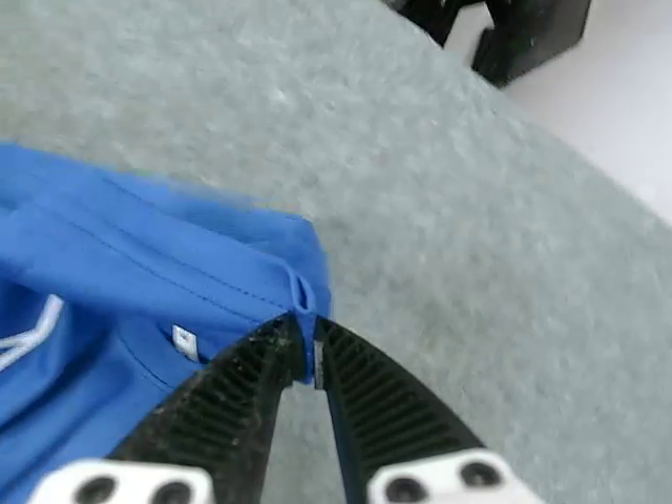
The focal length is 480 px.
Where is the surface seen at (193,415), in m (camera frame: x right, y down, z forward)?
(-0.026, 0.032, 0.090)

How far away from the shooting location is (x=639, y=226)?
1.241 ft

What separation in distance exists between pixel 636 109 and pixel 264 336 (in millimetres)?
580

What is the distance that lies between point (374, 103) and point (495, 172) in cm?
10.0

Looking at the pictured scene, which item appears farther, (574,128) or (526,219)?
(574,128)

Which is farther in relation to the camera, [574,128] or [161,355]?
[574,128]

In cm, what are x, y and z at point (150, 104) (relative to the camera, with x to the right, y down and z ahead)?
(-9.9, -7.7, 26.4)

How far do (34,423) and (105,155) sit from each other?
0.13 meters

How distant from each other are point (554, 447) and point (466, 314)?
11.3cm

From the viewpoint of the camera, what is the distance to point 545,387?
0.33 metres

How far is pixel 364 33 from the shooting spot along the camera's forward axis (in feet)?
1.04

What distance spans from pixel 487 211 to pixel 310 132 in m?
0.14

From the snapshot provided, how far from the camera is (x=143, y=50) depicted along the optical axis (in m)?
0.27

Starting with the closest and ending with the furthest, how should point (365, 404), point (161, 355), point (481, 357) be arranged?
point (365, 404) → point (161, 355) → point (481, 357)

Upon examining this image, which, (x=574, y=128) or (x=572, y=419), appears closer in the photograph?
(x=572, y=419)

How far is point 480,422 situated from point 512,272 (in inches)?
4.05

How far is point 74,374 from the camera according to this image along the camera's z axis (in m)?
0.23

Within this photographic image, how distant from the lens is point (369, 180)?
30.3 cm

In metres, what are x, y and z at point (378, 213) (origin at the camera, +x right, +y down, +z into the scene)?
(0.031, -0.020, 0.302)

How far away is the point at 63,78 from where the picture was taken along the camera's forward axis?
25.0 cm

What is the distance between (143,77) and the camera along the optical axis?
0.867 feet

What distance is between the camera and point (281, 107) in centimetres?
29.0

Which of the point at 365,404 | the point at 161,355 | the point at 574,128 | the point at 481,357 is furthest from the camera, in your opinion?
the point at 574,128
